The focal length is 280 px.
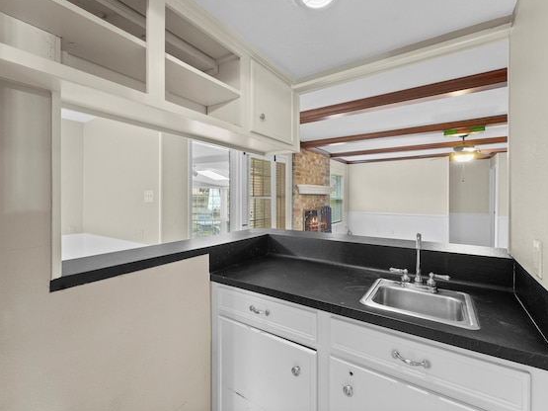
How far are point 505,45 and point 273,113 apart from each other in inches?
58.5

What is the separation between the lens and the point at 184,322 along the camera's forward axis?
1383mm

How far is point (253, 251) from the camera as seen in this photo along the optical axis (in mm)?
1899

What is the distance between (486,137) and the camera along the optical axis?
15.3ft

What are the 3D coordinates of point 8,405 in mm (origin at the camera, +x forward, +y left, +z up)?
(854, 842, -634)

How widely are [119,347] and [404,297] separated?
52.5 inches

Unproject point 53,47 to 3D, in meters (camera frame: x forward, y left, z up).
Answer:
(1.02, 0.83, 0.59)

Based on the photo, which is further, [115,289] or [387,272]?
[387,272]

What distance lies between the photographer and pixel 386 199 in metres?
7.15

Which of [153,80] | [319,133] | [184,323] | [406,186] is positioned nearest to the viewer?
[153,80]

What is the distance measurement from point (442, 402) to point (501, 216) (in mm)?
6094

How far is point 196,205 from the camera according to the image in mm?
3450

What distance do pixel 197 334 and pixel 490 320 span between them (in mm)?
1296

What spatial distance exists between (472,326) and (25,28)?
1858 mm

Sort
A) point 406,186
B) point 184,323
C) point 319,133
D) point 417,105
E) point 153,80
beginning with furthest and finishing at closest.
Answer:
point 406,186
point 319,133
point 417,105
point 184,323
point 153,80

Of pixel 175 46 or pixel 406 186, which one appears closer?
pixel 175 46

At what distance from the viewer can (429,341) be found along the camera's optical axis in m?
0.96

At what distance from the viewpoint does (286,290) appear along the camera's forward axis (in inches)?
50.9

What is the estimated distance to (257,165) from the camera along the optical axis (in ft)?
13.4

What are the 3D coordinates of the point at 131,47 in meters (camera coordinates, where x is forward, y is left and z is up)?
(1.08, 0.56, 0.62)

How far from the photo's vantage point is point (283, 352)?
4.17ft

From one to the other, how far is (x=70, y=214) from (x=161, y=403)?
346cm

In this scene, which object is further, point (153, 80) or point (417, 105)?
point (417, 105)
